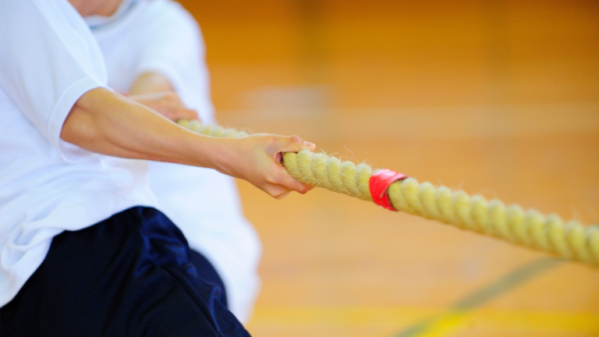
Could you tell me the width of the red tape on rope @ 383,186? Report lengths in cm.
Around 4cm, I'd say.
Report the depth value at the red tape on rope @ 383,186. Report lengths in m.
About 0.95m from the camera.
